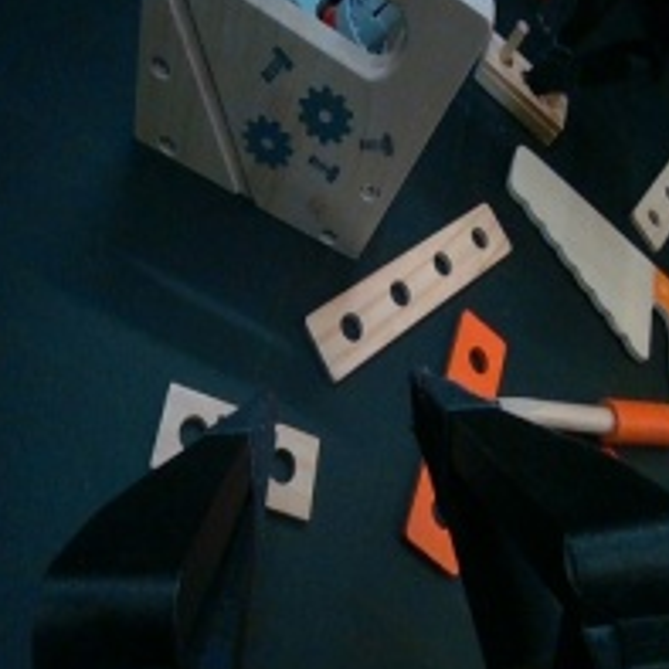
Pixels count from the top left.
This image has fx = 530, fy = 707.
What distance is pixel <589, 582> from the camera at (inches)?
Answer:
2.8 inches
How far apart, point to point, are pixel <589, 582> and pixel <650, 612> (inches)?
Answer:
0.4 inches
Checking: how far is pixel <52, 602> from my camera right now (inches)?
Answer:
2.8 inches
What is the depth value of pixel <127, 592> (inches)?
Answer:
2.8 inches
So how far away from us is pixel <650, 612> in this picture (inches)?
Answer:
2.8 inches
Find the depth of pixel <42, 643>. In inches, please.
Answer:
2.7 inches
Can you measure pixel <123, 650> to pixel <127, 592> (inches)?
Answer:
0.2 inches
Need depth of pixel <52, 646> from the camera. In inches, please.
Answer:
2.7 inches
